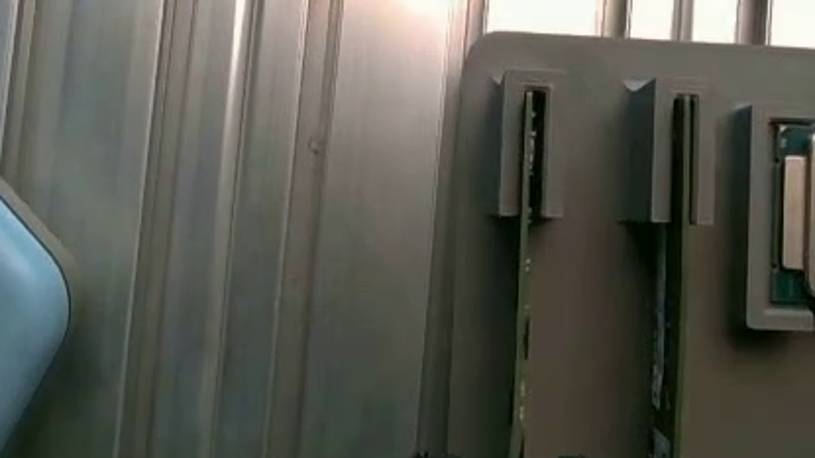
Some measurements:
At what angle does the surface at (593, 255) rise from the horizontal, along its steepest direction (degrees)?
Approx. 2 deg
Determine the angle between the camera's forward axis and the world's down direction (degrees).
Approx. 2 deg
